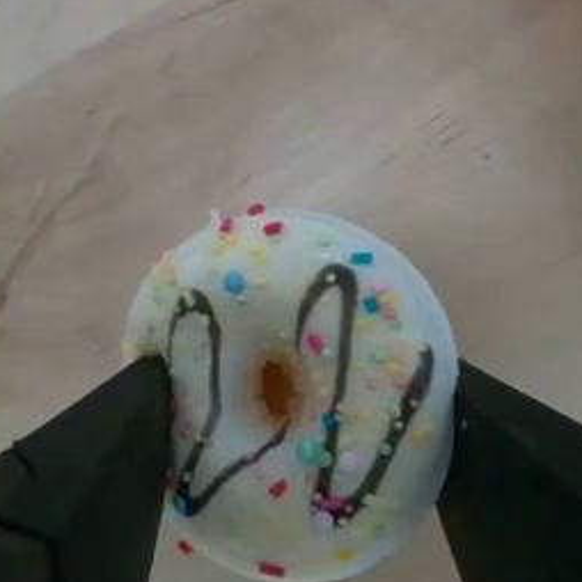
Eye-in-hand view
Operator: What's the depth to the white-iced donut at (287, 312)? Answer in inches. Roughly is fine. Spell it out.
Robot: Four inches
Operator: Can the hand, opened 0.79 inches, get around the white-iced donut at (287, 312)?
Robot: No
